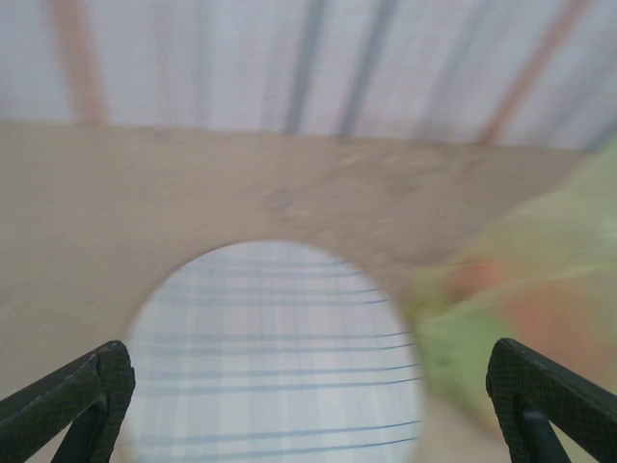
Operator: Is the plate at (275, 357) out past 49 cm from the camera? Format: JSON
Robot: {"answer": false}
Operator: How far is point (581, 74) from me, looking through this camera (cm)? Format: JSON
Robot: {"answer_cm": 58.7}
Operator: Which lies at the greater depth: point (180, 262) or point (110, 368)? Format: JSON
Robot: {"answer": "point (180, 262)"}
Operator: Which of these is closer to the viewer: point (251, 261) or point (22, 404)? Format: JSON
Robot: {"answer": "point (22, 404)"}
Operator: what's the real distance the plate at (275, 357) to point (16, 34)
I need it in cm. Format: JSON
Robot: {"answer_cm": 42.5}
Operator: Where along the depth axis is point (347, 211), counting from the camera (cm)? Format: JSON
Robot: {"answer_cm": 47.8}
